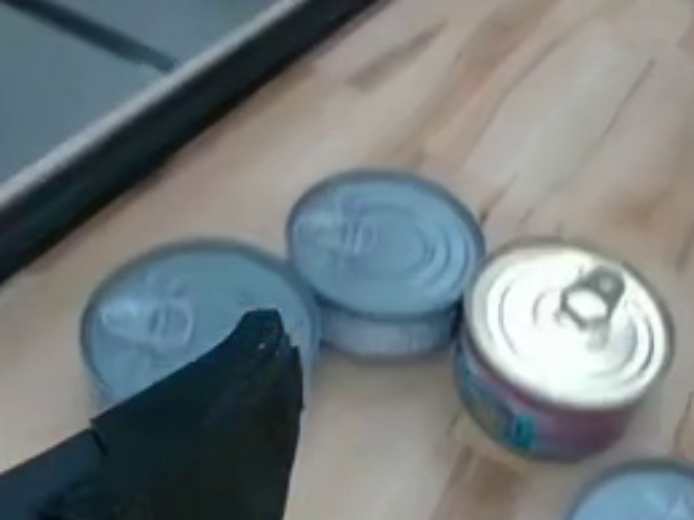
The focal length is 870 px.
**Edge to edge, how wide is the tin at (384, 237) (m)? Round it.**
0.08 m.

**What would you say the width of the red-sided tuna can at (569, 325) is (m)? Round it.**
0.08 m.

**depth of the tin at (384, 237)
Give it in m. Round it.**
0.38 m.

